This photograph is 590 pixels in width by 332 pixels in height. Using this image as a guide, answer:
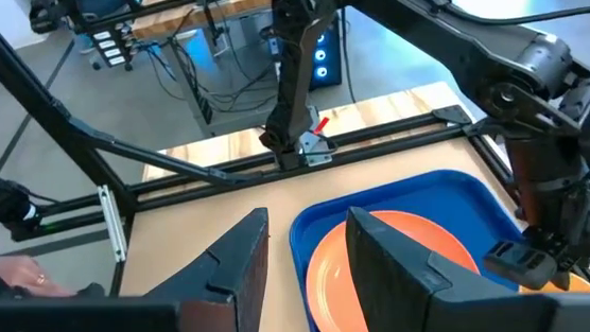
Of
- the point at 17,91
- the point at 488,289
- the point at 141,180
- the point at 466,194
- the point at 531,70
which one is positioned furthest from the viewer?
the point at 141,180

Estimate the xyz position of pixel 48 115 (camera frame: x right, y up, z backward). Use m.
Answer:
(-0.407, 0.084, -0.550)

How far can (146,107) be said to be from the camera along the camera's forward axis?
8.737 ft

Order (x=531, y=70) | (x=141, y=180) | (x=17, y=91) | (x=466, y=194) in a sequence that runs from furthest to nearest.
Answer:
(x=141, y=180) → (x=466, y=194) → (x=17, y=91) → (x=531, y=70)

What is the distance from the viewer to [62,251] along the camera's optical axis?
0.758 meters

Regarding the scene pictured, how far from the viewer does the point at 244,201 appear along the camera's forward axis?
752mm

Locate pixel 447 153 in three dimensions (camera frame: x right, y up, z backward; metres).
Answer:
(0.322, 0.027, -0.737)

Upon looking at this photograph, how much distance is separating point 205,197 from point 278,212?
0.605 ft

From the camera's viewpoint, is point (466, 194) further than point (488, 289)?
Yes

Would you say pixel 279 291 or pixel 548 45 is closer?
pixel 548 45

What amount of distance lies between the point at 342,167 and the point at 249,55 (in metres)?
2.033

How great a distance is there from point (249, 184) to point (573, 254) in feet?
1.902

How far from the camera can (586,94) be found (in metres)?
0.274

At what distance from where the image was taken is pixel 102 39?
179.1 centimetres

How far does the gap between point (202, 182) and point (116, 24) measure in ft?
4.486

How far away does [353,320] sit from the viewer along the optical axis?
1.690 ft

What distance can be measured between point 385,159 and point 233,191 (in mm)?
344

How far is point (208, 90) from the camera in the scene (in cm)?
238.5

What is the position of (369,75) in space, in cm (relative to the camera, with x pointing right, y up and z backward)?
(52.0, 63.0, -242.7)

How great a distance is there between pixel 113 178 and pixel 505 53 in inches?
27.19

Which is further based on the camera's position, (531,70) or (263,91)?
(263,91)

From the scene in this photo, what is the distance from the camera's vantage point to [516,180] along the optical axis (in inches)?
13.53

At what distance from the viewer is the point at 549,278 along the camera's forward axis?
0.313 meters
